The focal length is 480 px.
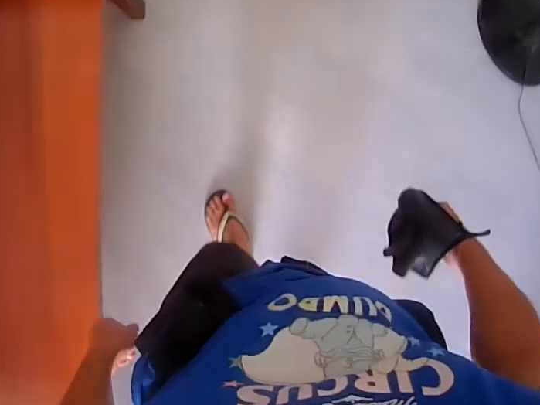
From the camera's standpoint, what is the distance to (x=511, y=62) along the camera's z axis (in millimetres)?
1550

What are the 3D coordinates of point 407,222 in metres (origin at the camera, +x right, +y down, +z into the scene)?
(0.223, 0.037, 0.748)

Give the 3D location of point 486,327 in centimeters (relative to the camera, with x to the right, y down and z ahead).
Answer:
(26.0, 15.4, 51.1)

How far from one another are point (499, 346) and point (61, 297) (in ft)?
2.765

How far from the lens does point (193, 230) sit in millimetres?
1455

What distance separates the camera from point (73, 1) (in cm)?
96.3

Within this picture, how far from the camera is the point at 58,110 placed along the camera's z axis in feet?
3.146

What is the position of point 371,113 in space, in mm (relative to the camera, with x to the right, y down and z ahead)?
(334, -275, 1502)

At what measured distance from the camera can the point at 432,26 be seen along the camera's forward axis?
154.4cm

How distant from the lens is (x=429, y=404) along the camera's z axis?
264 mm

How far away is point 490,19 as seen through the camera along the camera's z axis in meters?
1.567

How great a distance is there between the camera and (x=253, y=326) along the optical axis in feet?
1.333

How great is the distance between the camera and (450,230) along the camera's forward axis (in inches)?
26.81
